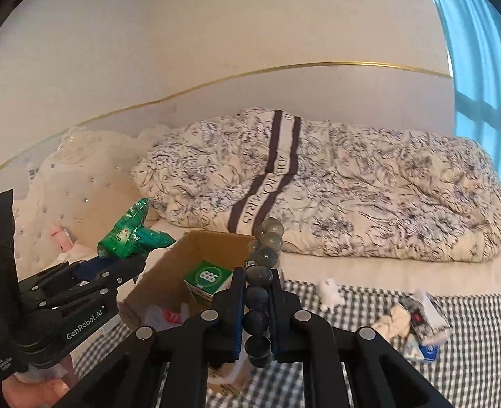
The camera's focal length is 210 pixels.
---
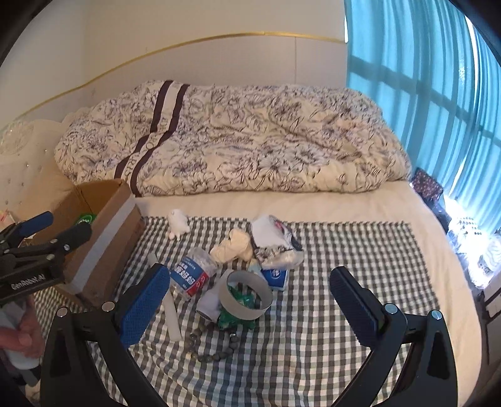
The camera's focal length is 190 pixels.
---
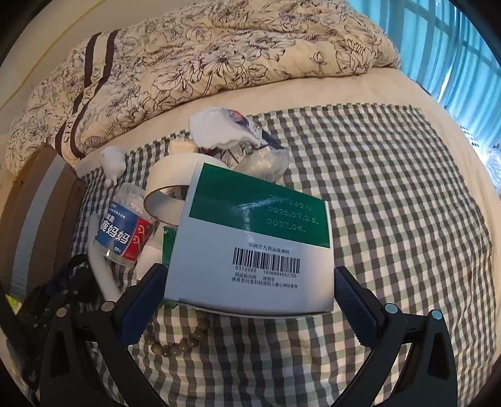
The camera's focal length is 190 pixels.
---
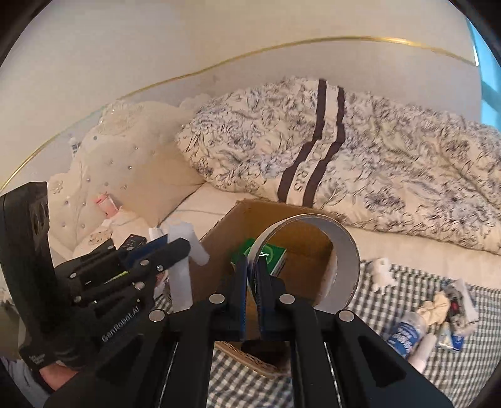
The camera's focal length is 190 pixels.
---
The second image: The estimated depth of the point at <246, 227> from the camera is 44 cm.
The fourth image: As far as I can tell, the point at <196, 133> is 77 cm from the camera.
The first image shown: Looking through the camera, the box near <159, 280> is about 39 cm away.
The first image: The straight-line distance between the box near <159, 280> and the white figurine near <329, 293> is 36 cm.
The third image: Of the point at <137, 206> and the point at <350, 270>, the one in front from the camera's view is the point at <350, 270>.
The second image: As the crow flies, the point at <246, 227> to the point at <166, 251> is 19 cm.
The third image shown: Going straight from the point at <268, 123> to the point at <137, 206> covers 21 cm.
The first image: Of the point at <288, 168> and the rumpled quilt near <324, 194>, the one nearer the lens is the rumpled quilt near <324, 194>.
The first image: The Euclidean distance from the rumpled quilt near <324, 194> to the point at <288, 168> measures 19 cm.
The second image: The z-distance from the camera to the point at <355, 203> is 48 cm.
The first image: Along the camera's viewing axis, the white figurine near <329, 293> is 39 cm out.
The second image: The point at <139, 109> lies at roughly 70 cm from the camera.
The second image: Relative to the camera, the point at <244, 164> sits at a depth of 53 cm.
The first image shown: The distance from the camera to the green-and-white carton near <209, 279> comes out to 43 cm.
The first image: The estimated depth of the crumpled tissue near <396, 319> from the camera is 29 cm.
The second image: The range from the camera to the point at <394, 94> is 91 cm.
